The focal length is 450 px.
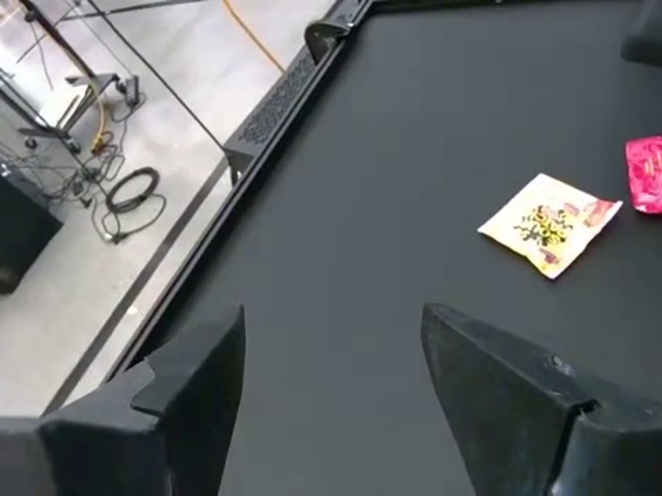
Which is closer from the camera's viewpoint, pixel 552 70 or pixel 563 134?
pixel 563 134

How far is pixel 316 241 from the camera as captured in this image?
1.539 feet

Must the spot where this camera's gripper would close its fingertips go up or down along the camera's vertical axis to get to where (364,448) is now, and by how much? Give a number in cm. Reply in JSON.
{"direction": "down", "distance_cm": 13.1}

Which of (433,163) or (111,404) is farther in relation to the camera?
(433,163)

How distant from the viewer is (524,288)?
36.9cm

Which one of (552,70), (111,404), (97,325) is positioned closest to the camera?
(111,404)

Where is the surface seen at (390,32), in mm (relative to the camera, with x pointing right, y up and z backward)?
(83, 304, -640)

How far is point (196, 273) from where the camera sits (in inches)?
19.43

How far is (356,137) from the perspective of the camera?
540 mm

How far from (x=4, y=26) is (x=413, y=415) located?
368.5 centimetres

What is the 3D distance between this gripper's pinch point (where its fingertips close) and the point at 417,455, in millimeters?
257

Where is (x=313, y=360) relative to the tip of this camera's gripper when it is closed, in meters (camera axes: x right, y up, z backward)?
(-0.016, -0.079, -0.283)

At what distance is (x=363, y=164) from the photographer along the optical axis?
510 millimetres

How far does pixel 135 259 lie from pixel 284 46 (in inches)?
58.13

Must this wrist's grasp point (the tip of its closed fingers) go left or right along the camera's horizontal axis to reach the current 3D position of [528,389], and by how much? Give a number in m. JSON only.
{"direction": "right", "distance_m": 0.029}

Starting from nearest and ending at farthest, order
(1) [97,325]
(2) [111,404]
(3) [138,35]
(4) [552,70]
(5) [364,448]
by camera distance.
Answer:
1. (2) [111,404]
2. (5) [364,448]
3. (4) [552,70]
4. (1) [97,325]
5. (3) [138,35]

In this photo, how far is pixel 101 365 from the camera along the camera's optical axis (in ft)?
5.217

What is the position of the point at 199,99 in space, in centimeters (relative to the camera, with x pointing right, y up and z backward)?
(-75.5, 84.7, -250.2)

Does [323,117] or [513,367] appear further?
[323,117]

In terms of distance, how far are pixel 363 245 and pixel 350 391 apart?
145mm

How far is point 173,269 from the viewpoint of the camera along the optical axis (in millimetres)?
1750

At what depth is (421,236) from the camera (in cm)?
43.0

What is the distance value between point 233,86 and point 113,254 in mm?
1146

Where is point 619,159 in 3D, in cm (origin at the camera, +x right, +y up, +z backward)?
(24.9, 7.7, -40.8)

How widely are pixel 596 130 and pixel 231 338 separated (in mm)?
453

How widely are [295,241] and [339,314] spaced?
0.106 metres

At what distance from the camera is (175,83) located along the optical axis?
2727mm
